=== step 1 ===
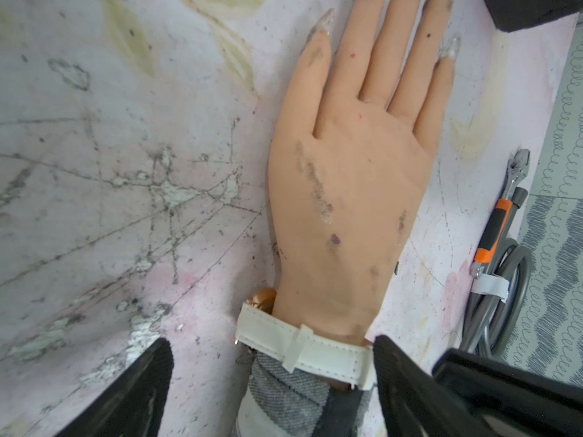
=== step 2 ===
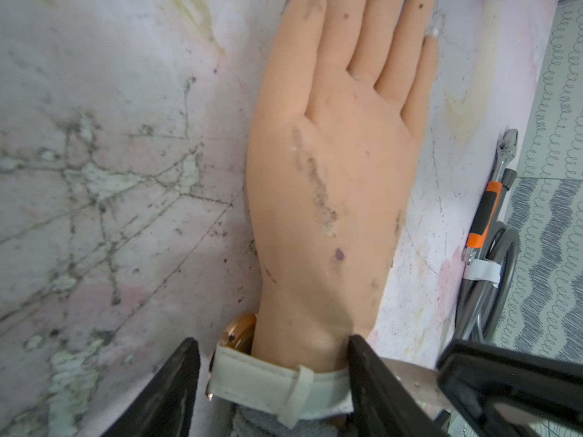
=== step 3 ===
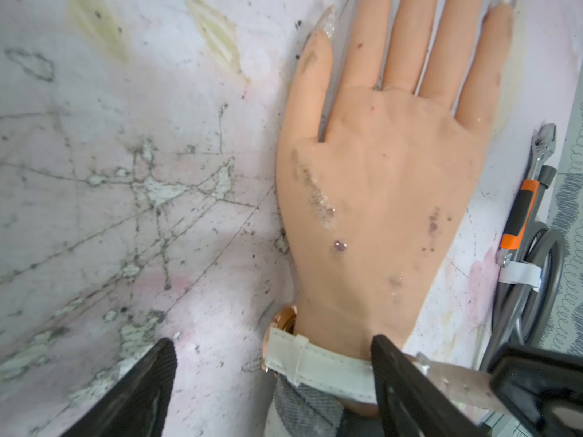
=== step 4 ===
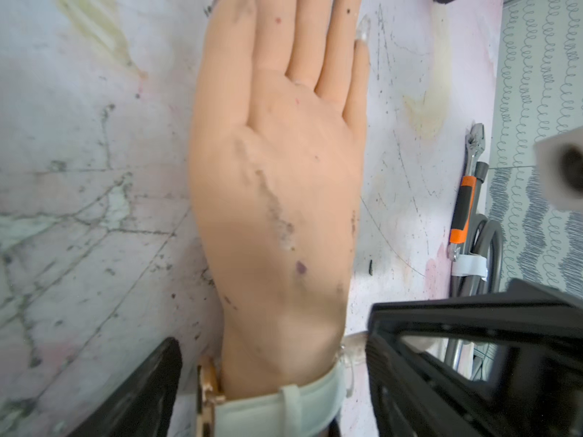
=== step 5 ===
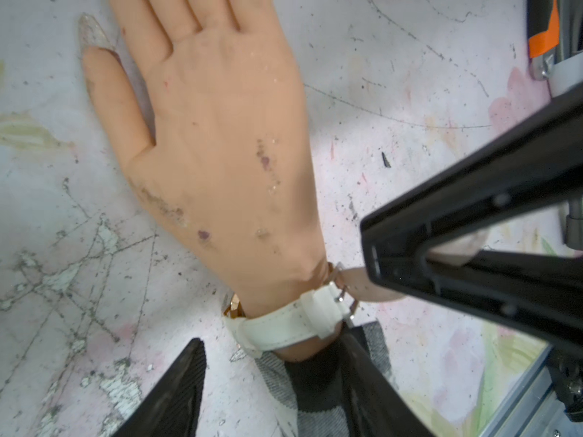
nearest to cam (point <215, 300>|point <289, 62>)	point <289, 62>
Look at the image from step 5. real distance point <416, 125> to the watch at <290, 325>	170 mm
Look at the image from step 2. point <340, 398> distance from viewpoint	91 mm
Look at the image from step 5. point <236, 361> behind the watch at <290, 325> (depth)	41 mm
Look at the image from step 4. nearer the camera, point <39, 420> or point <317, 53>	point <39, 420>
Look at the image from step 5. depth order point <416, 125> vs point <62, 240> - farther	point <416, 125>
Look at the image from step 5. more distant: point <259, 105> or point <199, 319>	point <199, 319>
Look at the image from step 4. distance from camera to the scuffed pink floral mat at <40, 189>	63 mm
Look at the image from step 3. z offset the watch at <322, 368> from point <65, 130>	32 mm
